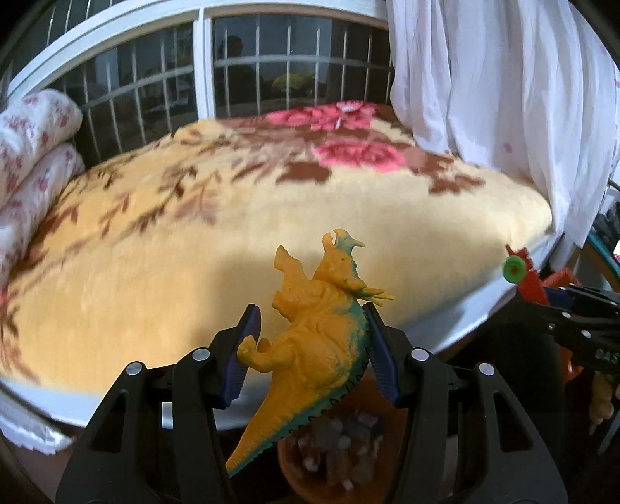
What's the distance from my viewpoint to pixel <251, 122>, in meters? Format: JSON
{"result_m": 0.624}
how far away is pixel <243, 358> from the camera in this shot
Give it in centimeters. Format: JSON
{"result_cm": 7.9}
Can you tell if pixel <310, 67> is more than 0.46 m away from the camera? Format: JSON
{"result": true}
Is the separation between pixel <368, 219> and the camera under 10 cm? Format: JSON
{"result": false}
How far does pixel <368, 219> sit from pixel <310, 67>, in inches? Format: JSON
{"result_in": 30.3}
